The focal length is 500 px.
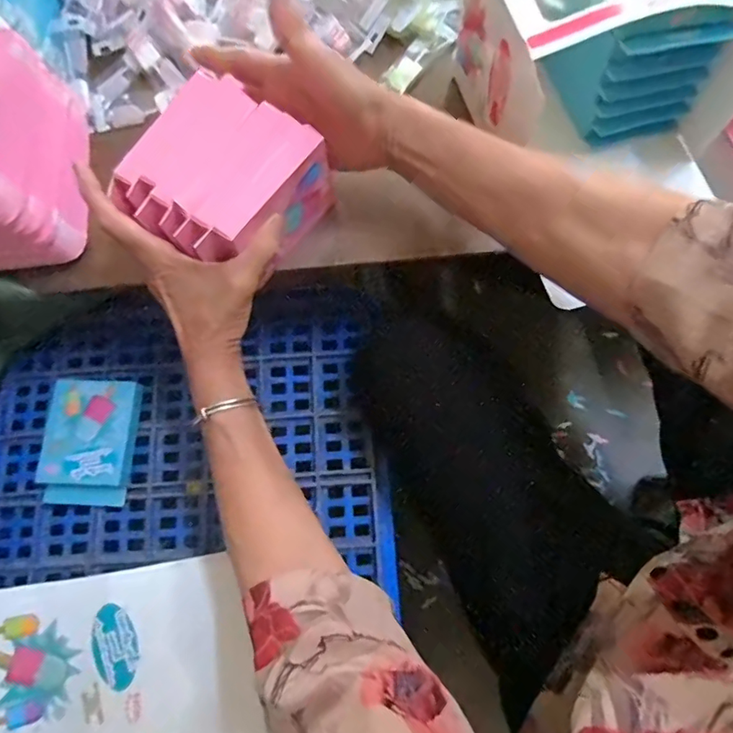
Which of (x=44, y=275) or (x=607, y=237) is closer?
(x=607, y=237)

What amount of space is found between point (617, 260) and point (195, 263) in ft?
0.91

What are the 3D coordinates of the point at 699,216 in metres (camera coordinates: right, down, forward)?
(0.180, -0.081, 0.268)

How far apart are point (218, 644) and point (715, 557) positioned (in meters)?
0.39

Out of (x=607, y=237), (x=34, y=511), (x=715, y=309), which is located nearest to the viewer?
(x=715, y=309)

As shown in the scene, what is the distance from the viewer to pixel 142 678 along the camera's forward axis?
0.39 metres

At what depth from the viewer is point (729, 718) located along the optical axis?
0.23 m

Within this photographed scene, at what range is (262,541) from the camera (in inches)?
12.75

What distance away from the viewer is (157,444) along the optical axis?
1.653 ft

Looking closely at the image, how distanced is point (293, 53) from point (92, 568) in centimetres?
47.1

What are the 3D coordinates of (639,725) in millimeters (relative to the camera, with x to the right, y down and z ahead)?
(140, 184, 255)

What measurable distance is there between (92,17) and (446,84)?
0.34m

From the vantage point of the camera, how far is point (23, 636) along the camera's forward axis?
1.303ft

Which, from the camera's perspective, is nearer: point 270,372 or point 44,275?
point 44,275

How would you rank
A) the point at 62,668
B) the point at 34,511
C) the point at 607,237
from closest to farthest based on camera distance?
the point at 607,237 < the point at 62,668 < the point at 34,511

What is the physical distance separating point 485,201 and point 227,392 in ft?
0.74

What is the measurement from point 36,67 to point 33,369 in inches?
11.69

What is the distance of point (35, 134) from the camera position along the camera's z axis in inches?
15.08

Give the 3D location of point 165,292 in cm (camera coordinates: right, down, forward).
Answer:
(-14.7, -5.4, 36.2)

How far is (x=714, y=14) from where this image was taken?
321 millimetres

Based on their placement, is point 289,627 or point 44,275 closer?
point 289,627

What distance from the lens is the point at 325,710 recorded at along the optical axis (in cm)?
26.8

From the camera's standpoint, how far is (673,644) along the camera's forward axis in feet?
1.09
